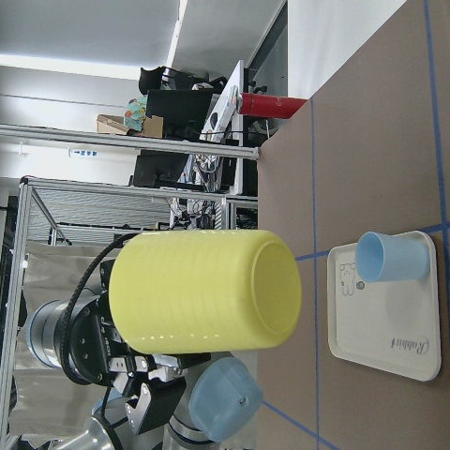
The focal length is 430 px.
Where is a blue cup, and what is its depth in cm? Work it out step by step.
Pixel: (386, 258)
Edges: (392, 236), (392, 280)
Size in the image = 280 - 236 = 44 px
Real size ~ 6.6 cm
Distance from the camera = focal length * real size / size in the image = 430 * 6.6 / 44 = 64.5 cm
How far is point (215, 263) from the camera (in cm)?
26.0
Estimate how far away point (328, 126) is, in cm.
98.9
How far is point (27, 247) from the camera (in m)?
1.89
